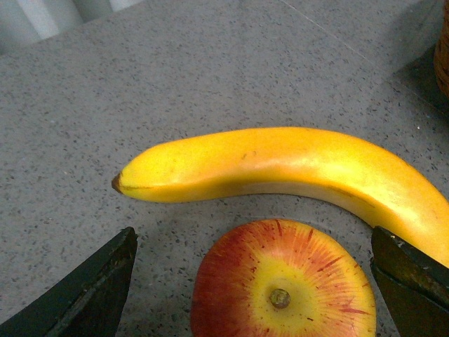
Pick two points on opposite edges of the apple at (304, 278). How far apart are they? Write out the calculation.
Actual size: about 6.0 cm
Endpoints: (196, 278), (366, 278)
Size in pixels = 366 - 196 = 170 px
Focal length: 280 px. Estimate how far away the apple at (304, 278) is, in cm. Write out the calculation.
Depth = focal length * actual size / size in pixels = 280 * 6.0 / 170 = 9.9 cm
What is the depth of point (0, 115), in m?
0.211
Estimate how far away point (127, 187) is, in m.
0.154
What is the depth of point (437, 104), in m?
0.211
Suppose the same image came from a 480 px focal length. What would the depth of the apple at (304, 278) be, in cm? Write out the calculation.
Depth = focal length * actual size / size in pixels = 480 * 6.0 / 170 = 16.9 cm
